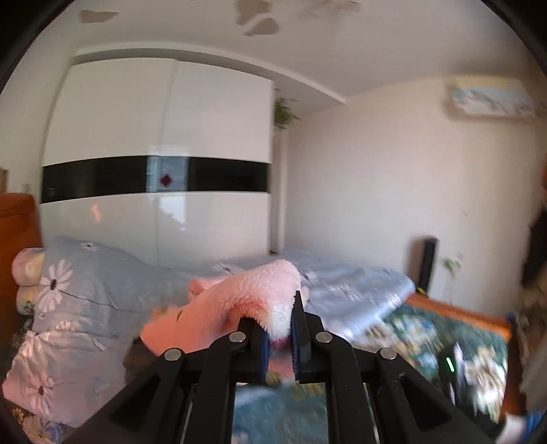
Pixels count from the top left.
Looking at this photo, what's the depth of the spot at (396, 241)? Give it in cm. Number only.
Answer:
200.8
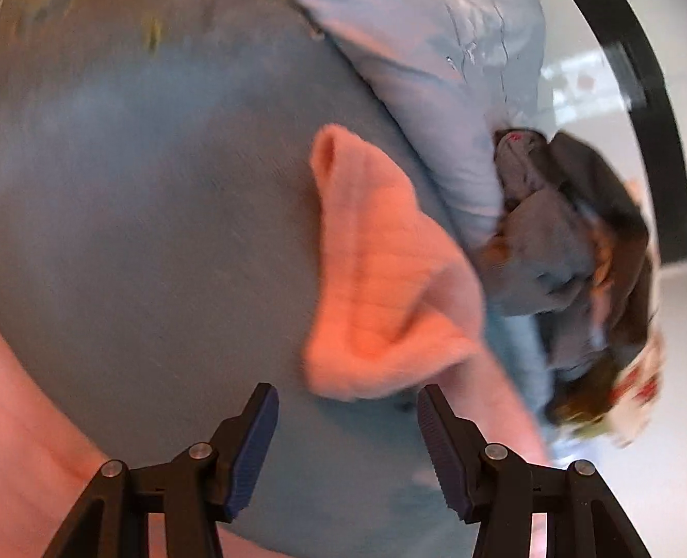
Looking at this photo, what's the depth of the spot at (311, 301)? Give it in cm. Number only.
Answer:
16.1
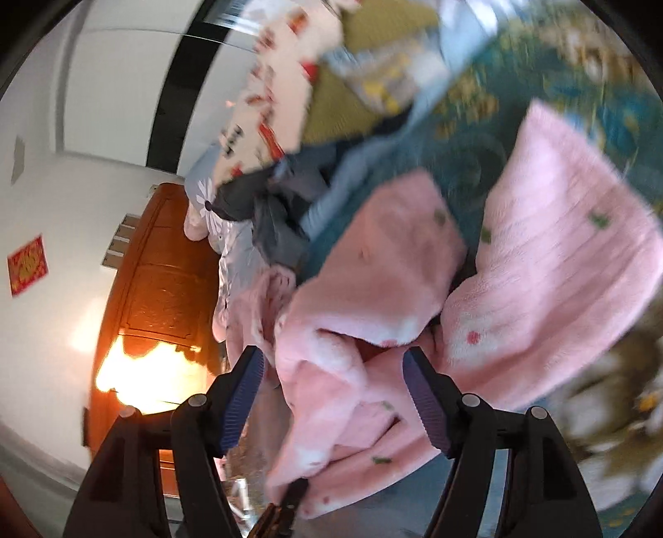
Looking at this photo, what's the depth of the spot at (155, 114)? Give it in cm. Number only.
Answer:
109.3
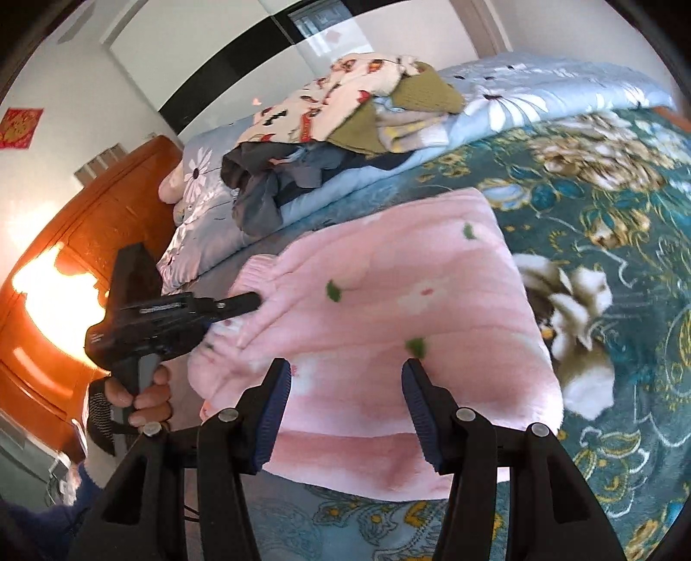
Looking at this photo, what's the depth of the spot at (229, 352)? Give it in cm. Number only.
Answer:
22.0
